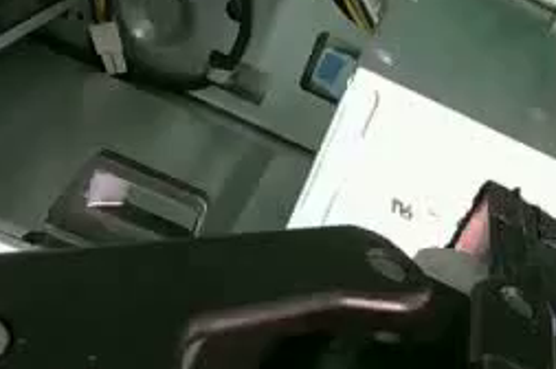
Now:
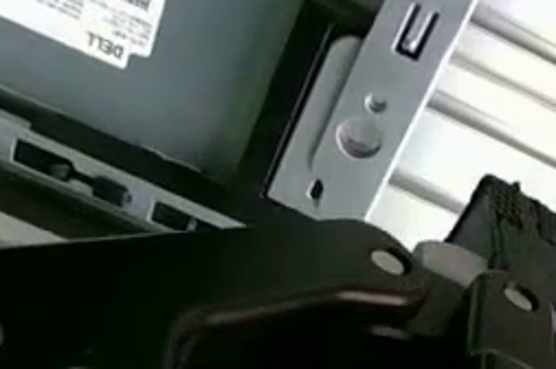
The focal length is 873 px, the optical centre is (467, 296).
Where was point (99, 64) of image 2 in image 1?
out of view
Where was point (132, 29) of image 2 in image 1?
out of view
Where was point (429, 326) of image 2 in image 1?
on the gripper
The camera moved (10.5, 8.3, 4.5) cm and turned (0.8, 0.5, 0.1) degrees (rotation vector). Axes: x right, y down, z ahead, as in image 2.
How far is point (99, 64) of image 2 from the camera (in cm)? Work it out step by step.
Match in image 1: out of view, so can't triangulate
Depth ≈ 19.7 cm
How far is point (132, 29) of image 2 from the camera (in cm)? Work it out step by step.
Match in image 1: out of view, so can't triangulate
Depth ≈ 19.3 cm
